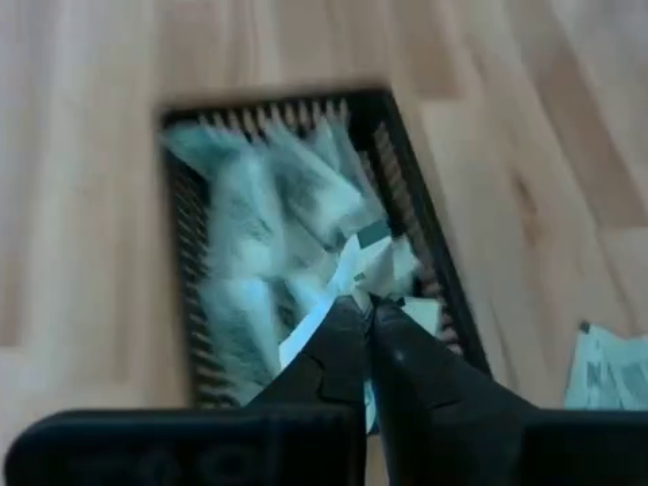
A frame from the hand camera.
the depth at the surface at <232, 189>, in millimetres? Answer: It's 195 millimetres away.
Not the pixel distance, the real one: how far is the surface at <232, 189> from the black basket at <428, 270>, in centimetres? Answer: About 9.5 centimetres.
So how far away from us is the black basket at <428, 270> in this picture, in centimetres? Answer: Approximately 19.9 centimetres.
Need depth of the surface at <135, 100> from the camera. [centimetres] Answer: 26.9 centimetres or so.
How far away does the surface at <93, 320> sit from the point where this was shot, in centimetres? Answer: I'd estimate 21.5 centimetres.
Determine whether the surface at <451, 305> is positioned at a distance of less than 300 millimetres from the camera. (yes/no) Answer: yes
